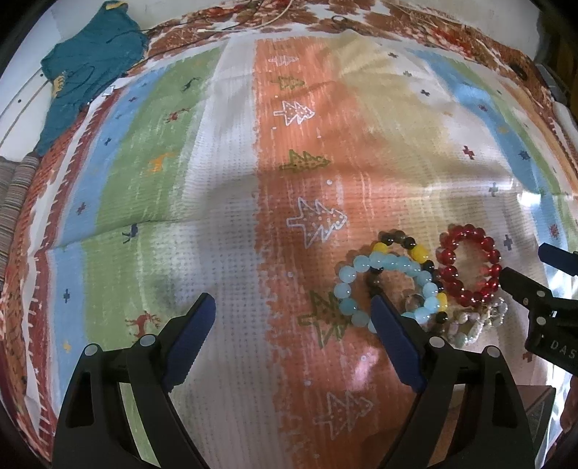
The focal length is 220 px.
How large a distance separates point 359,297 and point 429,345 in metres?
0.076

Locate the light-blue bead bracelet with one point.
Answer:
(383, 288)

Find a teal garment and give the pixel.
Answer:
(89,66)

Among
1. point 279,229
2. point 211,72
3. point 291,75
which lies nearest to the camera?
point 279,229

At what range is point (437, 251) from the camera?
0.483 ft

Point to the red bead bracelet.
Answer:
(467, 266)

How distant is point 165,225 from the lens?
14.9 centimetres

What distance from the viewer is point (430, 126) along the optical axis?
194mm

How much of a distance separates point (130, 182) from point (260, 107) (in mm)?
161

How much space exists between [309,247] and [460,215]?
0.454 feet

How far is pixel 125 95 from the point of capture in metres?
0.287

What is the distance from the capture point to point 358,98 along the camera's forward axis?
21.6cm

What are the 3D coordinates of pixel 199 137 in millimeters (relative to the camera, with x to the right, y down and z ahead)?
(-92, -100, 202)

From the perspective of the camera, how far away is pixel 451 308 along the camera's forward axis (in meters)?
0.130

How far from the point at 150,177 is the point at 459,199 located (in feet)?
0.960

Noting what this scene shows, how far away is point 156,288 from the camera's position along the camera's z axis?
0.460 ft

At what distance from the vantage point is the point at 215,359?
0.122 meters

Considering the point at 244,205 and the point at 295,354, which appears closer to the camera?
the point at 295,354

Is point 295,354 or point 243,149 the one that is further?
point 243,149

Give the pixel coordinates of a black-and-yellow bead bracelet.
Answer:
(416, 252)

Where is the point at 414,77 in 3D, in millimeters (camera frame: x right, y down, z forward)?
(190, -243, 240)
